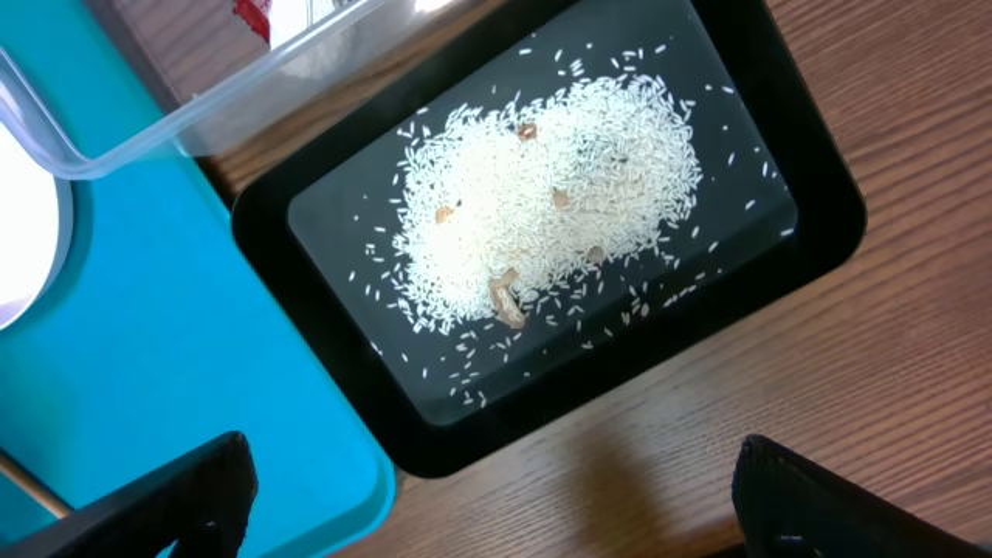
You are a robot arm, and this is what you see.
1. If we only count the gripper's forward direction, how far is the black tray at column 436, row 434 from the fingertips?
17.2 centimetres.
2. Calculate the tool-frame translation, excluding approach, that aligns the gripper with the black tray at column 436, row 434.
Left: 3.6 centimetres / down: 14.8 centimetres.
